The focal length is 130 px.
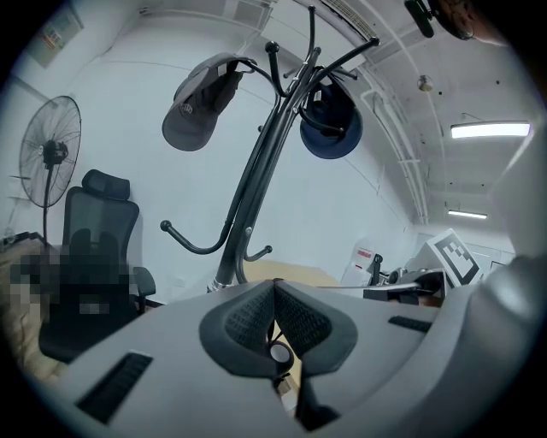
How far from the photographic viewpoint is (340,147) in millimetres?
244

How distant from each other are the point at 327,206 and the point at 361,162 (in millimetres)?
943

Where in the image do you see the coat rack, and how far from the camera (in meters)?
[257,171], 0.214 meters

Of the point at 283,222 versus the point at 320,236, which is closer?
the point at 283,222

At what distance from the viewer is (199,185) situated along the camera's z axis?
89.4 cm

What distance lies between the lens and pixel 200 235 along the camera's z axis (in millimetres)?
946

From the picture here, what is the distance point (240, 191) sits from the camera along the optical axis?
0.710ft

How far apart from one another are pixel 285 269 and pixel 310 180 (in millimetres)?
908

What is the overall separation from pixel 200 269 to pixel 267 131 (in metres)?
1.162

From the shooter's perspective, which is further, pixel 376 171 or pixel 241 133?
pixel 376 171

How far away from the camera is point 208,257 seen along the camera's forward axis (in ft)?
3.285

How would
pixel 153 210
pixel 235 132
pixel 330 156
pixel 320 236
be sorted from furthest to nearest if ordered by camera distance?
pixel 320 236
pixel 235 132
pixel 153 210
pixel 330 156

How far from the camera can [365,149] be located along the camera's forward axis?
5.248ft

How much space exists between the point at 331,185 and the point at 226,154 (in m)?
1.141

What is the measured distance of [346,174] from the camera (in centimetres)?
147.9

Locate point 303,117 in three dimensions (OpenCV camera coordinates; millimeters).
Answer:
(65, -219, 238)

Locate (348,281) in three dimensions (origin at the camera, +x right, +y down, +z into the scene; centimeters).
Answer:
(107.1, 92.5, 160.9)

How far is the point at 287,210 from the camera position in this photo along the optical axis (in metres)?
1.223
